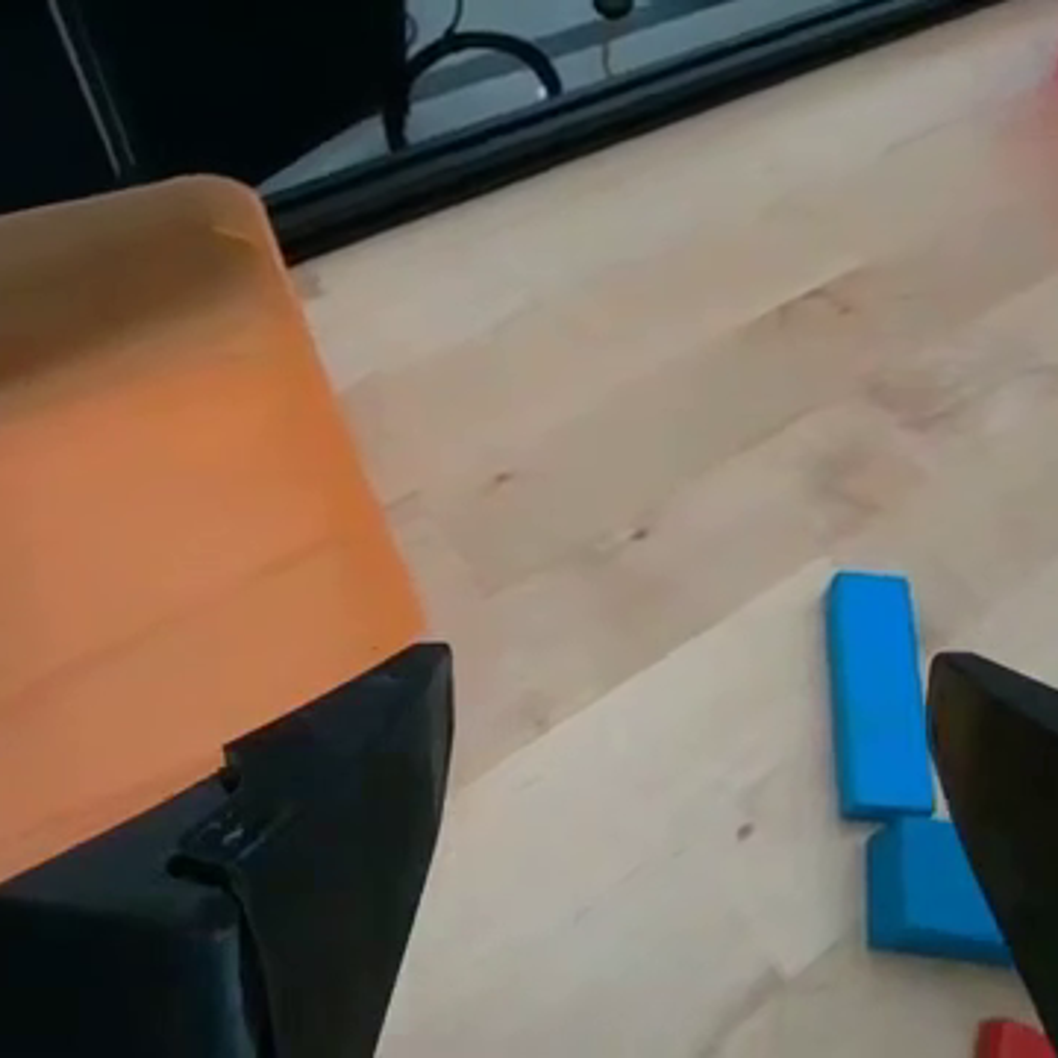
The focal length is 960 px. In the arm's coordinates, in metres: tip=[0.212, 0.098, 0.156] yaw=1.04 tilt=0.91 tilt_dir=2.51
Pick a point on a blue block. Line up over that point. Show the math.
Blue block: at (877, 692)
Going straight down, the gripper lands at: (560, 942)
Error right in the picture ≈ 0.092 m
Error up in the picture ≈ 0.069 m
Picture right, in the arm's axes = (cos(yaw), sin(yaw)) = (cos(1.04), sin(1.04)) = (0.506, 0.862)
Picture up, in the arm's axes = (-sin(yaw), cos(yaw)) = (-0.862, 0.506)
Move = error right × picture right + error up × picture up = 0.092 × (0.506, 0.862) + 0.069 × (-0.862, 0.506) = (-0.013, 0.114) m
New position = tip + move = (0.212, 0.098) + (-0.013, 0.114) = (0.199, 0.212) m
Length of the move = √((-0.013)² + 0.114²) = 0.115 m
Lined up already (within 0.02 m)? 0.115 ≥ 0.02, so no
